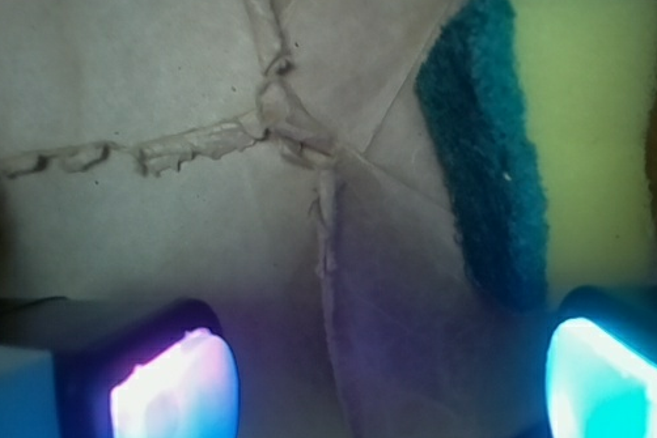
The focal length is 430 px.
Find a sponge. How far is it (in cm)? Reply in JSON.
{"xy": [535, 85], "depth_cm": 6.2}
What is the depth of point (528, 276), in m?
0.074
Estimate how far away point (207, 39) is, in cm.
8.1
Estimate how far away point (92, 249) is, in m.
0.077
